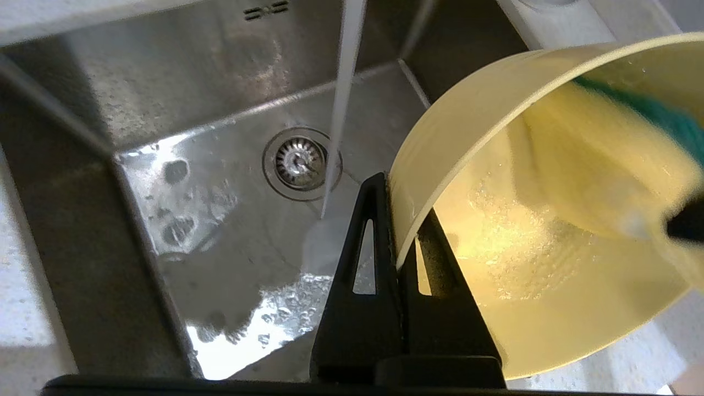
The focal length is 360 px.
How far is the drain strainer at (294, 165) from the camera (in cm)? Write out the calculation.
True size ~ 11.3 cm
Opposite edges: (290, 198), (299, 127)
Apparent size = sqrt((299 - 290)**2 + (198 - 127)**2) = 72 px
Distance from the camera = focal length * true size / apparent size = 360 * 11.3 / 72 = 56.5 cm
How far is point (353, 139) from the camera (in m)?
0.560
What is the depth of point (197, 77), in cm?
43.2
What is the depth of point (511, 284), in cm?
17.3
